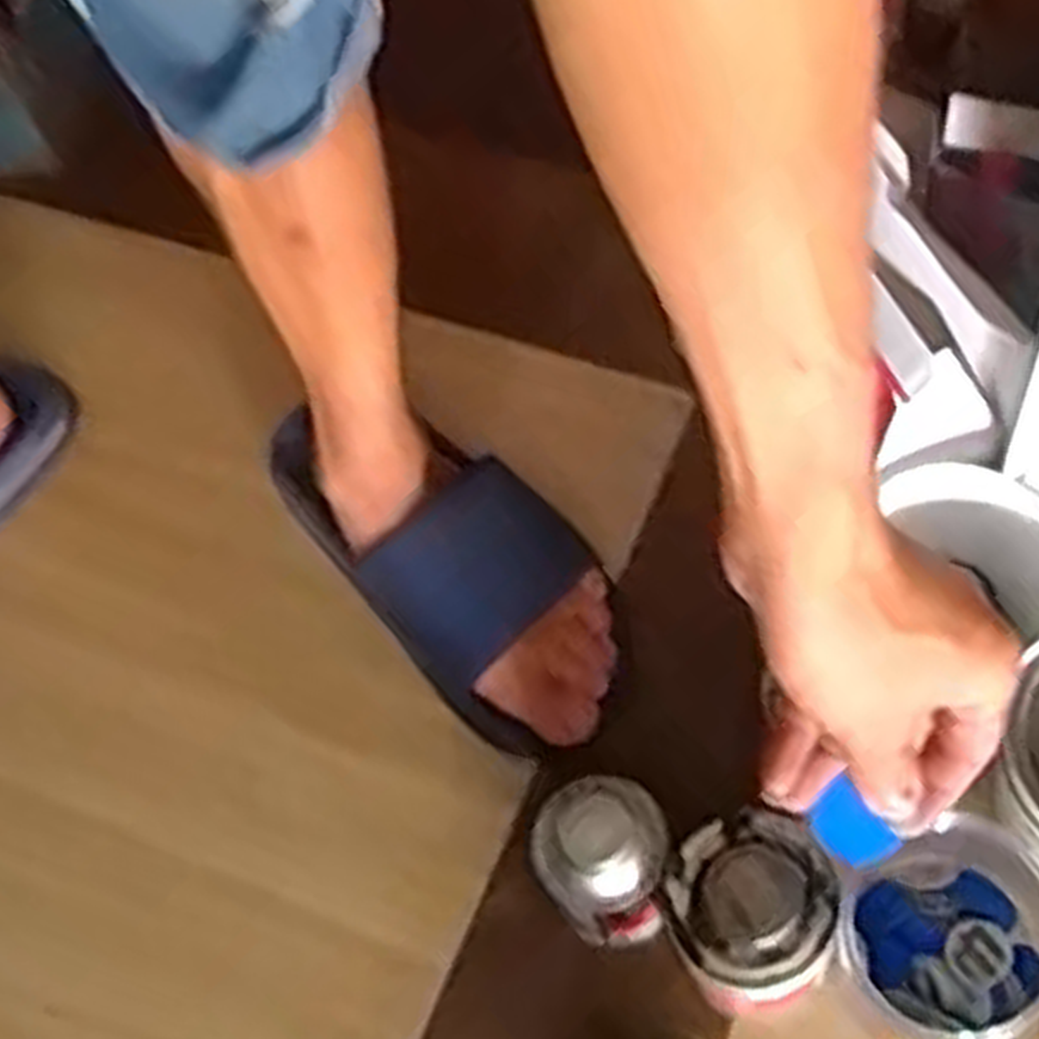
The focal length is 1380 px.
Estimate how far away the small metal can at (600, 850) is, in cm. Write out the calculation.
Endpoints: (600, 774), (600, 947)
Physical size ≈ 8.9 cm
Apparent size = 947 - 774 = 173 px
Distance from the camera = focal length × physical size / apparent size = 1380 × 8.9 / 173 = 71.0 cm
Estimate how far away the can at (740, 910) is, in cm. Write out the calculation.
Endpoints: (751, 806), (751, 1015)
Physical size ≈ 10.4 cm
Apparent size = 1015 - 806 = 209 px
Distance from the camera = focal length × physical size / apparent size = 1380 × 10.4 / 209 = 68.7 cm
